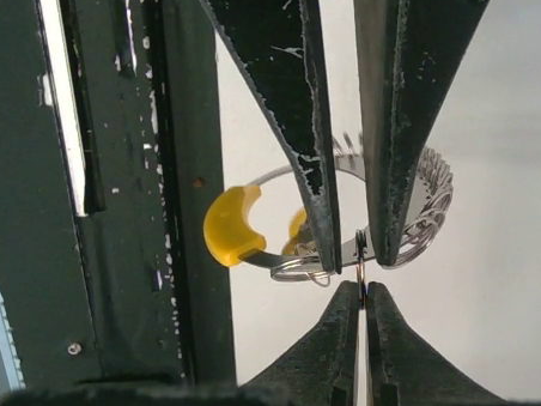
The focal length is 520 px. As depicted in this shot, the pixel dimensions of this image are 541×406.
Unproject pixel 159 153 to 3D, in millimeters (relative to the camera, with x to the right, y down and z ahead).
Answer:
(-71, -32, 366)

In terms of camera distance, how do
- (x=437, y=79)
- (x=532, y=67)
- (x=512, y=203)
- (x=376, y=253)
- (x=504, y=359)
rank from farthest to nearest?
(x=504, y=359), (x=512, y=203), (x=532, y=67), (x=376, y=253), (x=437, y=79)

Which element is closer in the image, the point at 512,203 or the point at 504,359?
the point at 512,203

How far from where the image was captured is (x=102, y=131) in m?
0.362

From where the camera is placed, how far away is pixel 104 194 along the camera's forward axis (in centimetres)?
37.5

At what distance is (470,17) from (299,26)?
0.030 metres

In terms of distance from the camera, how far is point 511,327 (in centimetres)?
40.0

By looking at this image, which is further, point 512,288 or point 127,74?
point 512,288

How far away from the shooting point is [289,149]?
108 millimetres

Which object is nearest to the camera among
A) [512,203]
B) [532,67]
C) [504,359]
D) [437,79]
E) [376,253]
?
[437,79]

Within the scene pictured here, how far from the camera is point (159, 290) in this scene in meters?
0.396

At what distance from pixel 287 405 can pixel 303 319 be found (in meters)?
0.378

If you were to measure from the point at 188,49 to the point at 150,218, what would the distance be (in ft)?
0.383

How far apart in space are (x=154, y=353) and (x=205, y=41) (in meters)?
0.234

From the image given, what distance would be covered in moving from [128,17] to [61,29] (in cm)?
4.0

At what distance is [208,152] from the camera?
0.374 metres

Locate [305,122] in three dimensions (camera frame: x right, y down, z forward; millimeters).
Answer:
(7, -16, 104)

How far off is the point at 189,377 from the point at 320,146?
0.359 meters

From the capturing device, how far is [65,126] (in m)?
0.361

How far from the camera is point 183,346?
414mm

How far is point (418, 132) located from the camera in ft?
0.343

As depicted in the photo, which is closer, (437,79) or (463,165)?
(437,79)

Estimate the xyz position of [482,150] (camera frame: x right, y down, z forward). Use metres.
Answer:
(0.154, -0.039, 0.356)
